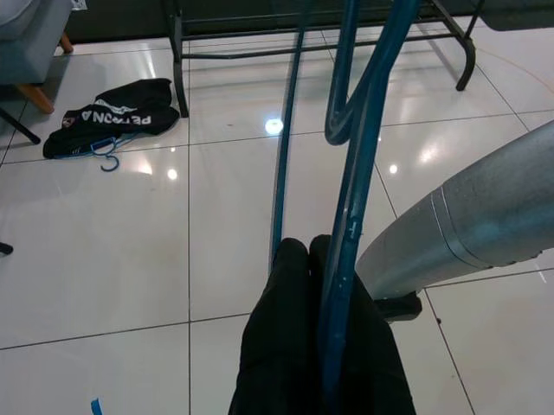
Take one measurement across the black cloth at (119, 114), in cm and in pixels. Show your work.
Actual span ≈ 35.7 cm
Endpoints: (52, 132), (170, 101)
Span in the image = √((170 − 52)² + (132 − 101)²) = 122 px
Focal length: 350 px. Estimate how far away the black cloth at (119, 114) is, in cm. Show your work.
Depth = focal length × actual span ÷ span in the image = 350 × 35.7 ÷ 122 = 102.4 cm
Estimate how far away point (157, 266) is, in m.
0.848
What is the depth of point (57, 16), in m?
1.070
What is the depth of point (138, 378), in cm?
71.0
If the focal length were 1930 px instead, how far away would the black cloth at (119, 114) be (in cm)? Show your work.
Depth = focal length × actual span ÷ span in the image = 1930 × 35.7 ÷ 122 = 564.8 cm
